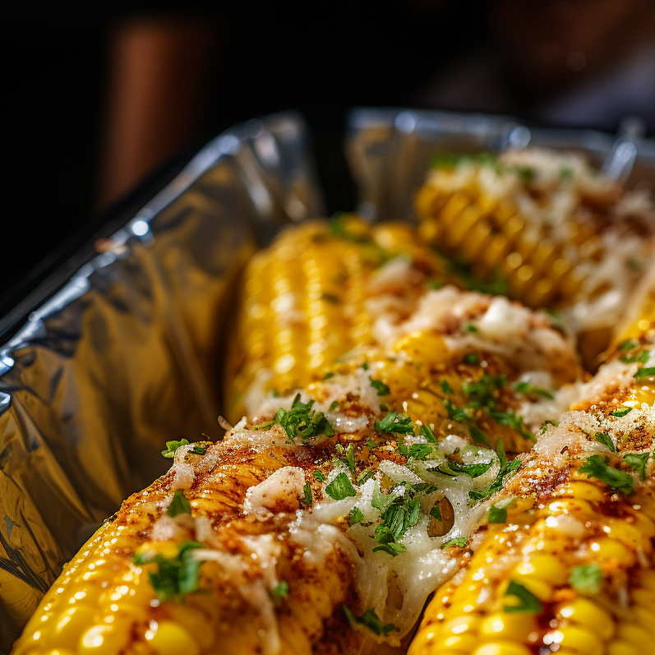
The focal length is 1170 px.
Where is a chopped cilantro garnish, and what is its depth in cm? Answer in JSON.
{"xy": [173, 571], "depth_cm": 20.7}
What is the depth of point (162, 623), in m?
0.20
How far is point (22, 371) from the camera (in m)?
0.27
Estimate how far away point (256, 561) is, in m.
0.21
